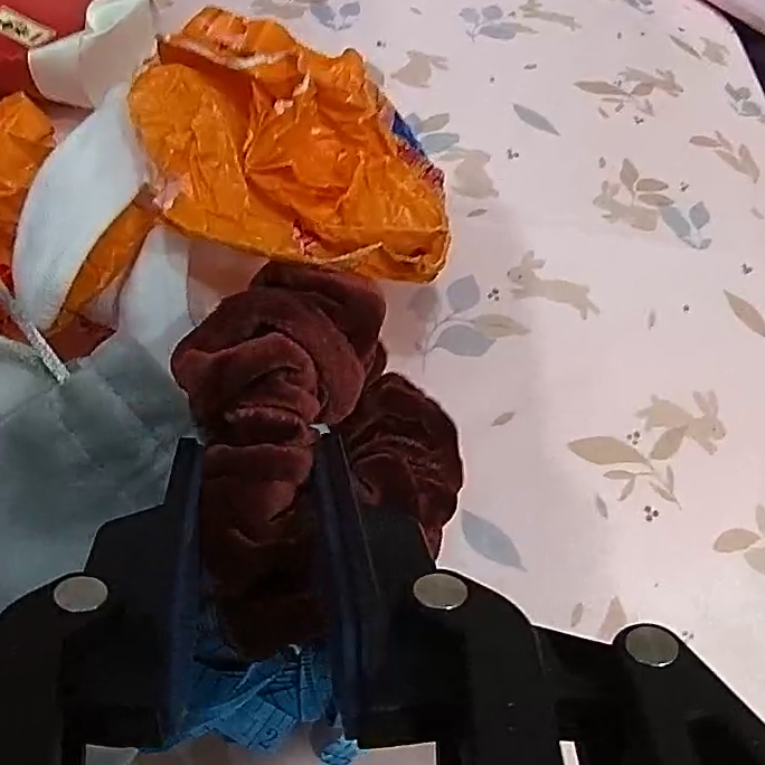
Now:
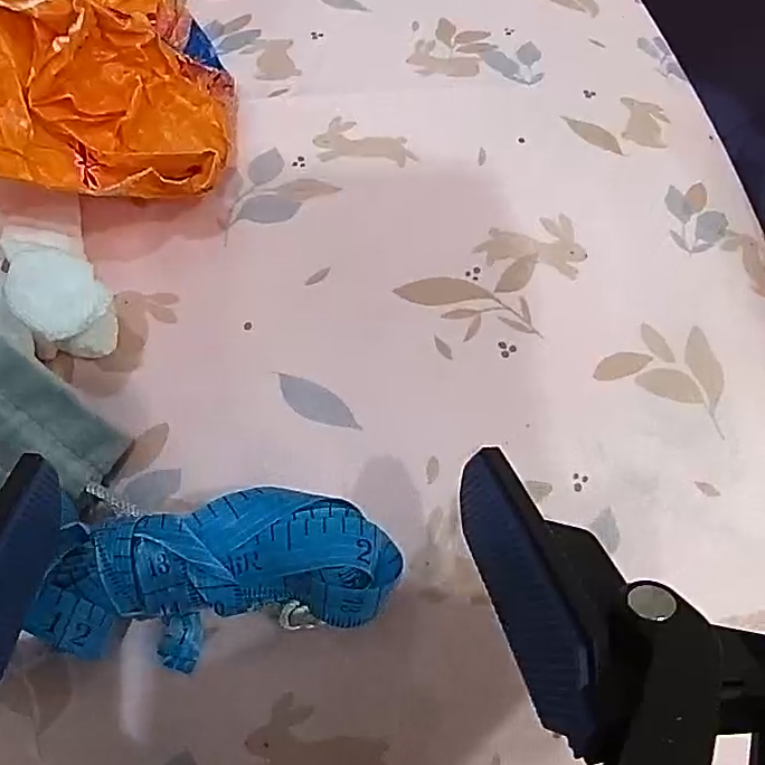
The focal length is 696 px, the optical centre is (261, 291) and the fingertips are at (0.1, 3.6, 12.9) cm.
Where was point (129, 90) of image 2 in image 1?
[349, 167]
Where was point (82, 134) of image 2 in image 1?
[302, 206]
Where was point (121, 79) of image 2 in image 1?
[339, 156]
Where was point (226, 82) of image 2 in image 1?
[438, 176]
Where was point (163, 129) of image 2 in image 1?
[381, 214]
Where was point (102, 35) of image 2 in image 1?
[319, 109]
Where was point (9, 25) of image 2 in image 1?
[224, 84]
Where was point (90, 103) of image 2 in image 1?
[311, 175]
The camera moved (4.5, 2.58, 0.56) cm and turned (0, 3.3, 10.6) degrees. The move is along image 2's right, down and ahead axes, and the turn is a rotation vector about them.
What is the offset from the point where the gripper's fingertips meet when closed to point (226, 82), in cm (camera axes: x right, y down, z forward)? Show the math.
In image 1: (438, 176)
Lens distortion: small
Without the rotation = (438, 176) rotated by (0, -3.3, -10.6) degrees = (372, 151)
Disparity in x = 372 - 226 = 146 px
Pixels from centre = 372 - 261 = 111 px
Depth = (focal length × move right - pixels from centre × move ahead) / disparity = (696 × 4.5 - 111 × 0.56) / 146 = (3132 - 62.16) / 146 = 3069.84 / 146 = 21.0 cm
Right of the camera ≈ -1.1 cm
Down from the camera ≈ -6.5 cm
From the fingertips = (right, down, depth) - fingertips = (-1.1, -6.5, 21.0) - (0.1, 3.6, 12.9) = (-1.2, -10.1, 8.1) cm
If I closed now, would that point be between the fingertips? no
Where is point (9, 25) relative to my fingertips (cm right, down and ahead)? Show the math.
In image 1: (224, 84)
Lens distortion: too large to triangulate
Estimated depth ≈ 15.4 cm
Right of the camera ≈ -6.2 cm
Down from the camera ≈ -6.5 cm
From the fingertips = (right, down, depth) - fingertips = (-6.2, -6.5, 15.4) - (0.1, 3.6, 12.9) = (-6.3, -10.1, 2.5) cm
If I closed now, would that point be between the fingertips? no
